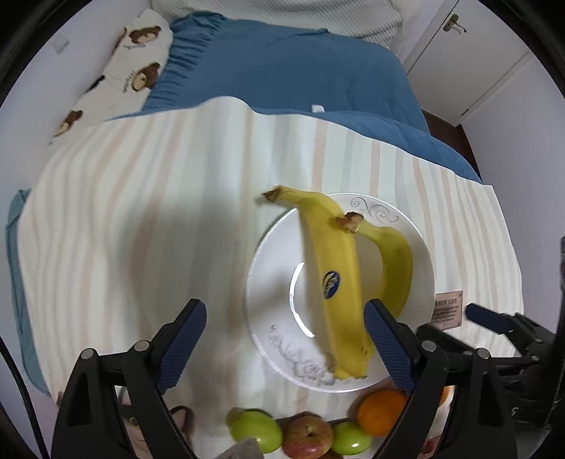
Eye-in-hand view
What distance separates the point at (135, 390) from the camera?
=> Maybe 4.2cm.
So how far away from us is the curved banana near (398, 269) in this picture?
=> Its depth is about 19.8cm.
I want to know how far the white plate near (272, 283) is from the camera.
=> The depth is 20.9cm.
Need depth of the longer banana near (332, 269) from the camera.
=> Roughly 19.7cm from the viewpoint.
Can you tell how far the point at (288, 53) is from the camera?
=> Looks like 73.2cm.
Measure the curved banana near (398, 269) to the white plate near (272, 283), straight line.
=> Roughly 13.1cm.
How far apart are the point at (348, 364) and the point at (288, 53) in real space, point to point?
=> They're about 107.7cm apart.
